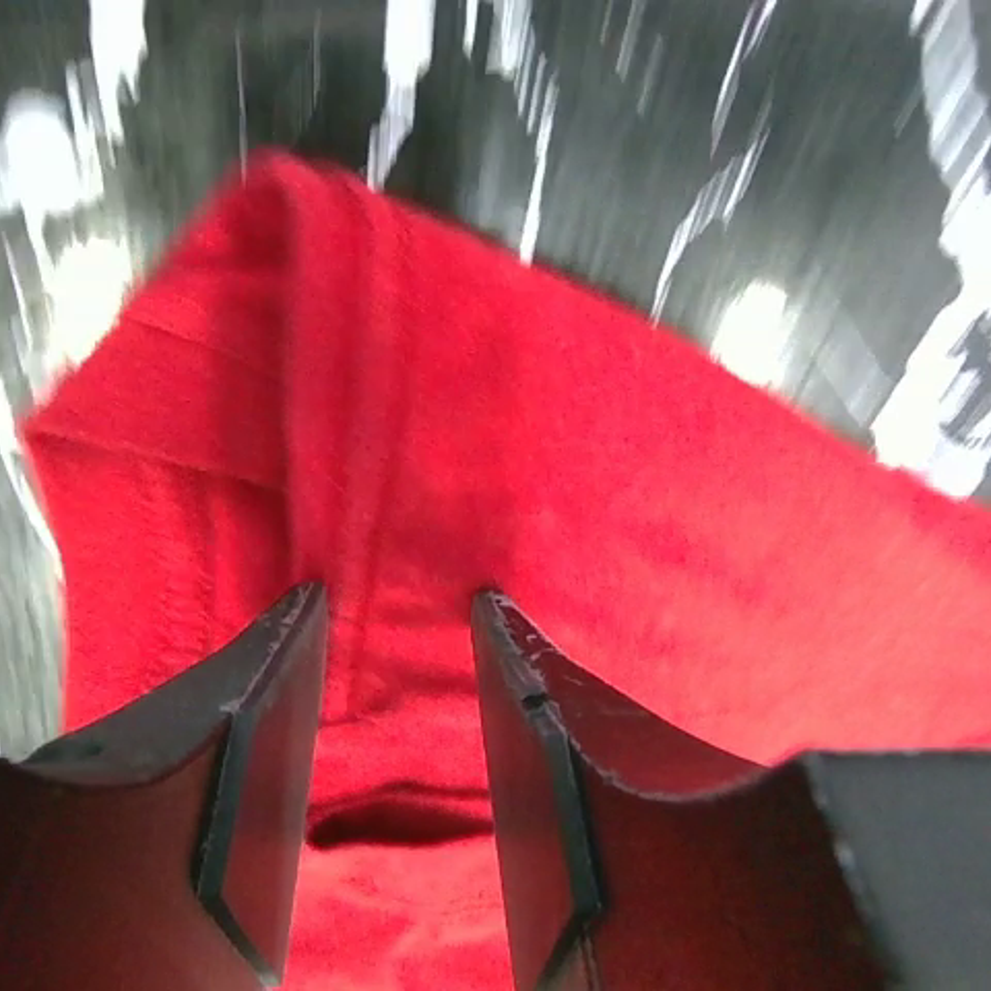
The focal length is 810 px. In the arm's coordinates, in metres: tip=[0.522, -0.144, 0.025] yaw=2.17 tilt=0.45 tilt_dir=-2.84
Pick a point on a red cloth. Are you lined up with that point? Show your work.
Red cloth: at (343, 393)
Going straight down, the gripper lands at: (395, 597)
Offset right in the picture ≈ -0.009 m
Offset up in the picture ≈ 0.040 m
Picture right, in the arm's axes = (cos(yaw), sin(yaw)) = (cos(2.17), sin(2.17)) = (-0.564, 0.826)
Picture up, in the arm's axes = (-sin(yaw), cos(yaw)) = (-0.826, -0.564)
Move = offset right · picture right + offset up · picture up = -0.009 · (-0.564, 0.826) + 0.040 · (-0.826, -0.564) = (-0.028, -0.030) m
New position = tip + move = (0.522, -0.144) + (-0.028, -0.030) = (0.494, -0.174) m
Distance to move = √((-0.028)² + (-0.030)²) = 0.041 m
Lined up (within 0.02 m)? 0.041 ≥ 0.02, so no
